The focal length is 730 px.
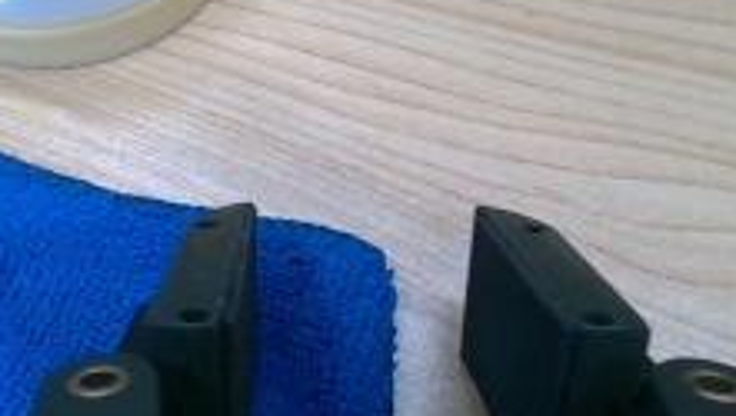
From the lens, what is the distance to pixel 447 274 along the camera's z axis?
118mm

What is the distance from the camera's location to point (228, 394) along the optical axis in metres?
0.071

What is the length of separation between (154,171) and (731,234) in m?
0.098

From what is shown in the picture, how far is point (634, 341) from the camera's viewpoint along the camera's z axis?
71mm

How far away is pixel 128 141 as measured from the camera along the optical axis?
0.422 ft

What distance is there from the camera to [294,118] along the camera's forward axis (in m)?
0.133

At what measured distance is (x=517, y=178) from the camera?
12.8 centimetres

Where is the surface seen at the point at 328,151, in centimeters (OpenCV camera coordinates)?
(-0.7, -1.0, 13.0)

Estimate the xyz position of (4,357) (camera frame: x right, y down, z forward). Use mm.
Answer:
(-54, 22, 102)

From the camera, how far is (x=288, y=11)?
14.8 cm

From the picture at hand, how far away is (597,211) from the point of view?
4.95 inches

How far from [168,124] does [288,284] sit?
4.2 centimetres

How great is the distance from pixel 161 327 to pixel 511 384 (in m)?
0.039

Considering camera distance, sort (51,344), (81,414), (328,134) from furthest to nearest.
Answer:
(328,134)
(51,344)
(81,414)

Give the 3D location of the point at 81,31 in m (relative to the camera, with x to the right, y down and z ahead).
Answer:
(-0.053, -0.033, 0.131)

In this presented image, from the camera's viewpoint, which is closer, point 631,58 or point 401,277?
point 401,277

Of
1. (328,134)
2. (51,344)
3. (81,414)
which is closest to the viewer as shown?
(81,414)

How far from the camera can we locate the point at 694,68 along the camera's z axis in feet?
0.473

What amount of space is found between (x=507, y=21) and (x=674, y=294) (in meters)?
0.063

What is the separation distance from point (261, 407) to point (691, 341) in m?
0.066

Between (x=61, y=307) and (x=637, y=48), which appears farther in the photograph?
(x=637, y=48)

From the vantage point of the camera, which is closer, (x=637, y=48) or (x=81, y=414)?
(x=81, y=414)

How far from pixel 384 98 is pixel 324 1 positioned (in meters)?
0.028
